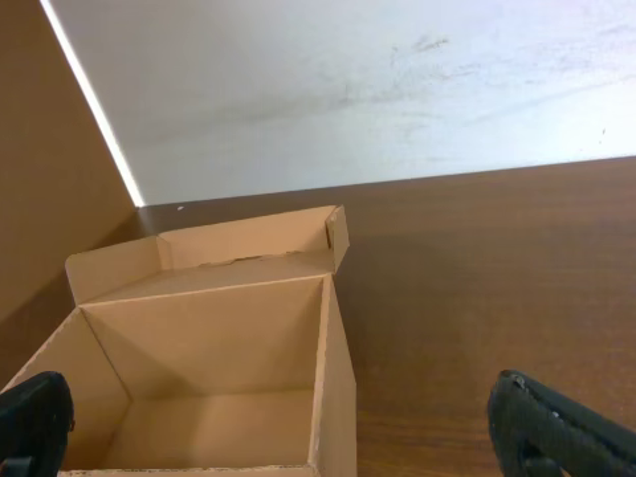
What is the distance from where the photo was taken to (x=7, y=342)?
0.462 metres

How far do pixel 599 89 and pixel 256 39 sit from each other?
422 millimetres

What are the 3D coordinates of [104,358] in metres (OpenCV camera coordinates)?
(-0.164, 0.092, 0.316)

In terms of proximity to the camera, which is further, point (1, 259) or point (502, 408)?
point (1, 259)

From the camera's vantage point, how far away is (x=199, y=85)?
63.1cm

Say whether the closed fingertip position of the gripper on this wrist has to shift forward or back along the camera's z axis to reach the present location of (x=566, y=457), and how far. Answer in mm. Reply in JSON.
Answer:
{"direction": "back", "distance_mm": 21}

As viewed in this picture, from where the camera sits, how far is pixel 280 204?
634 mm

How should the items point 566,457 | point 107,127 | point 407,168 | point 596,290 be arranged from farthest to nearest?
point 107,127 → point 407,168 → point 596,290 → point 566,457

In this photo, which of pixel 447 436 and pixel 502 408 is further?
pixel 447 436

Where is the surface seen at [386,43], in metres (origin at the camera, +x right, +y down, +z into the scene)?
(0.084, -0.244, 0.543)

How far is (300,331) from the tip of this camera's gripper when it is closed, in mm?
205

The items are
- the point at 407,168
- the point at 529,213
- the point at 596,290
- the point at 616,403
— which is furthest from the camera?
the point at 407,168

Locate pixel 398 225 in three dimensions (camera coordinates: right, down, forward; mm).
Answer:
(90, -15, 502)

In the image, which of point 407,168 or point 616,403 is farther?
point 407,168

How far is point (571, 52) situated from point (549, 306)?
12.75 inches

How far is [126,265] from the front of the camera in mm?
380

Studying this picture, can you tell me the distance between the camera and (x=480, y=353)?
12.59 inches

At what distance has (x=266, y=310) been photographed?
0.958 feet

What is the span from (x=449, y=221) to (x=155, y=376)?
339 mm

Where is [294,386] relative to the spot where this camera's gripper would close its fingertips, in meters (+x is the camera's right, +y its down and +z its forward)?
(-0.010, 0.076, 0.225)

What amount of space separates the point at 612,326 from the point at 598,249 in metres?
0.100

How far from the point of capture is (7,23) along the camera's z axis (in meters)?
0.546

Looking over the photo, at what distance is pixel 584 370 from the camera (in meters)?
0.291

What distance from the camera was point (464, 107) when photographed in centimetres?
56.1

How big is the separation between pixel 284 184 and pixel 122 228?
0.920 ft

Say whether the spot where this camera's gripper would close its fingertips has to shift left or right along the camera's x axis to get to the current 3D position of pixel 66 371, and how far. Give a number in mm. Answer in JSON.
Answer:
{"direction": "left", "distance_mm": 164}
